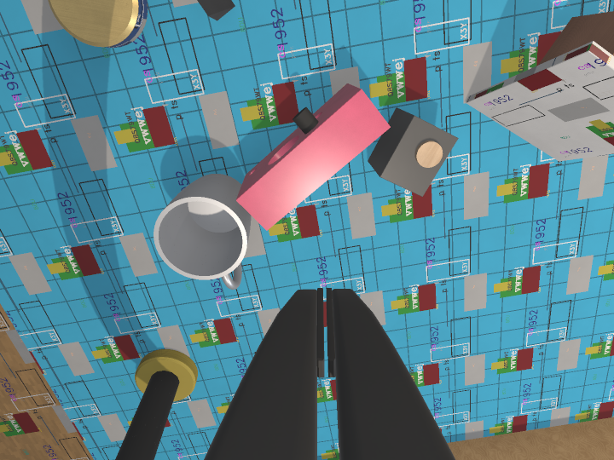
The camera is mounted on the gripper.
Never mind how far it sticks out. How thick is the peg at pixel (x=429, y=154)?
0.027 m.

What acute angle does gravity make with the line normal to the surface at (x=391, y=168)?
1 degree.

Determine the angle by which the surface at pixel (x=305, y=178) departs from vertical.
90 degrees.

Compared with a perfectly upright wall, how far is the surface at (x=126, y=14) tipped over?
89 degrees.

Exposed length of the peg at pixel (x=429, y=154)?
0.006 m.

